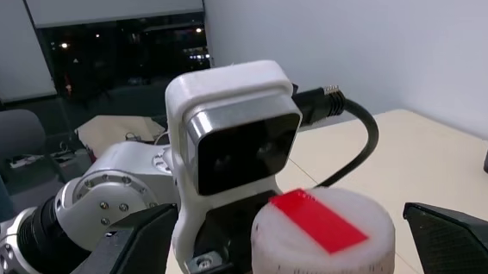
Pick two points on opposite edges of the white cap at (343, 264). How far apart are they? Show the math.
Real size: about 3.7 cm
Edge pixels: (252, 264), (393, 264)
Apparent size = 393 - 252 = 141 px
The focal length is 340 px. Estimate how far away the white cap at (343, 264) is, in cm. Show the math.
Depth = focal length * real size / apparent size = 340 * 3.7 / 141 = 8.9 cm
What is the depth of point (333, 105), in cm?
15.0
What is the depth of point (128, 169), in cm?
20.7
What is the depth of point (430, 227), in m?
0.088
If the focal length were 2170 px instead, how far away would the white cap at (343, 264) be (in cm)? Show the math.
Depth = focal length * real size / apparent size = 2170 * 3.7 / 141 = 56.9 cm
